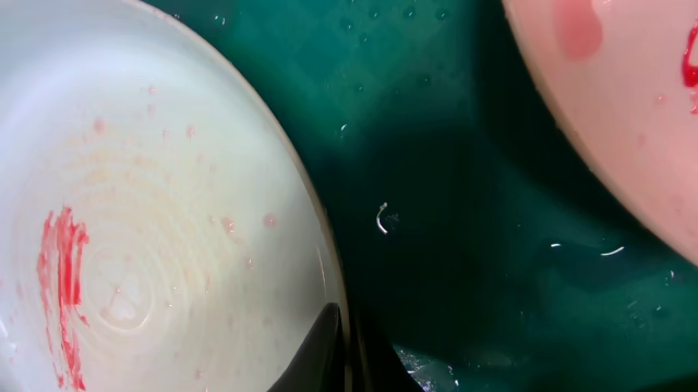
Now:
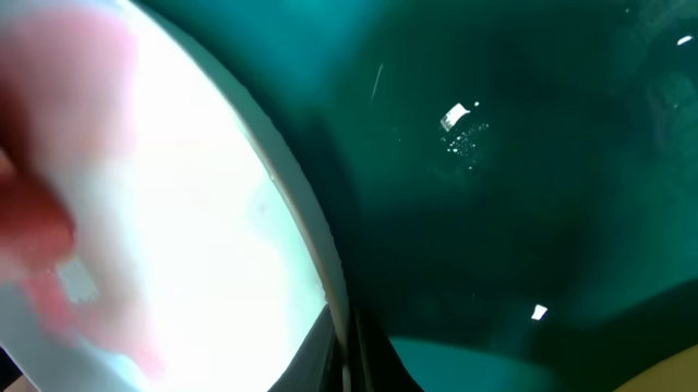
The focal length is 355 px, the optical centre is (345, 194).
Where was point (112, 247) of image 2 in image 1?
[87, 366]
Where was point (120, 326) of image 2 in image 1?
out of view
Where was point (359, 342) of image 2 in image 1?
on the gripper
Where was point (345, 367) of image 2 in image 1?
on the gripper
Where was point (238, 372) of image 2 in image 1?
out of view
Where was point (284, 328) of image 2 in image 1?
out of view
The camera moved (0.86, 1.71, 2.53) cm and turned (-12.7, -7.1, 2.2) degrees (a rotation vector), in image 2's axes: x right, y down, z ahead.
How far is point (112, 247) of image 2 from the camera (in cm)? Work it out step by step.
Same point in image 1: (87, 366)
Lens distortion: small
With the camera's turn undone = (87, 366) rotated by (12.7, 7.1, -2.2) degrees = (169, 276)
Parallax in x = 169 - 112 = 57 px
Pixels from centre = 169 - 345 = -176 px
Depth = (focal length · move right - pixels from centre · move ahead) / parallax = (355 · 0.86 - (-176) · 2.53) / 57 = (305.3 - (-445.28)) / 57 = 750.58 / 57 = 13.2 cm
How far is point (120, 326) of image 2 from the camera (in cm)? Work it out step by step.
Same point in image 1: out of view, so can't triangulate
Depth by eye ≈ 14.6 cm
